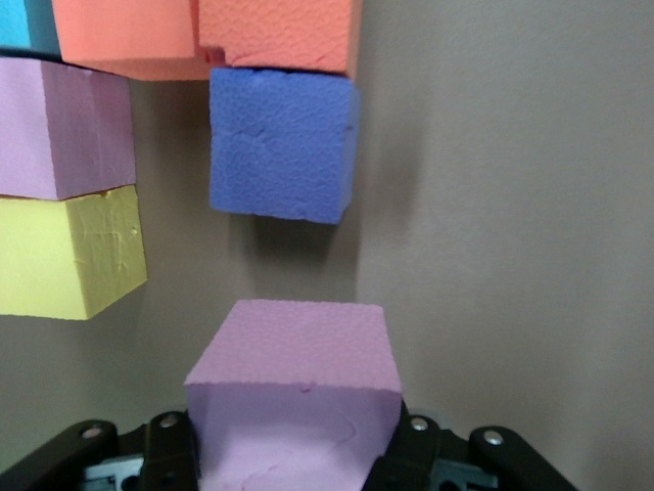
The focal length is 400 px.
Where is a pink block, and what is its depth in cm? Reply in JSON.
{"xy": [293, 388], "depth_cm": 11.1}
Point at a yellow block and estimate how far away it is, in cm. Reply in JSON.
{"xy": [72, 253], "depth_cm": 19.0}
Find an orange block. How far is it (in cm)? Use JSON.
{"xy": [144, 40], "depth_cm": 15.7}
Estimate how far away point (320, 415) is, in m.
0.113
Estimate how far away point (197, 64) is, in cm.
17.3
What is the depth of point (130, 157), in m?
0.228
